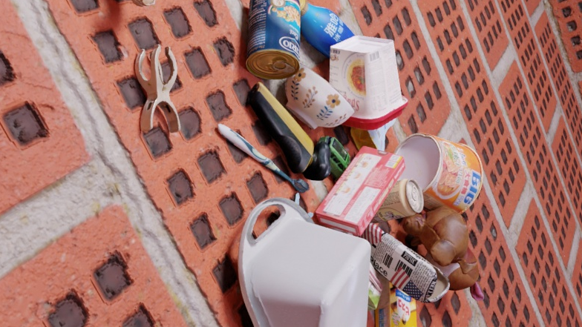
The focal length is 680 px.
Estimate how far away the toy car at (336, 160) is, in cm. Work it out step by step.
Opposite edges: (321, 137), (339, 177)
Actual span across the view ≈ 6.9 cm
Span in the image = sqrt((339 - 321)^2 + (177 - 137)^2) = 44 px
Distance = focal length * actual span / span in the image = 680 * 6.9 / 44 = 106.6 cm
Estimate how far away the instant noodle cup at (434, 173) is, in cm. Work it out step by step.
Opposite edges: (402, 174), (483, 174)
Actual span across the view ≈ 14.9 cm
Span in the image = 483 - 402 = 81 px
Distance = focal length * actual span / span in the image = 680 * 14.9 / 81 = 125.1 cm
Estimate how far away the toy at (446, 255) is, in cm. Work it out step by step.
Opposite edges: (450, 208), (476, 300)
Actual span across the view ≈ 17.3 cm
Span in the image = sqrt((476 - 450)^2 + (300 - 208)^2) = 96 px
Distance = focal length * actual span / span in the image = 680 * 17.3 / 96 = 122.5 cm
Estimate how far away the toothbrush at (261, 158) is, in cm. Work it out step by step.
Opposite edges: (217, 125), (307, 191)
Actual span across the view ≈ 15.2 cm
Span in the image = sqrt((307 - 217)^2 + (191 - 125)^2) = 112 px
Distance = focal length * actual span / span in the image = 680 * 15.2 / 112 = 92.3 cm
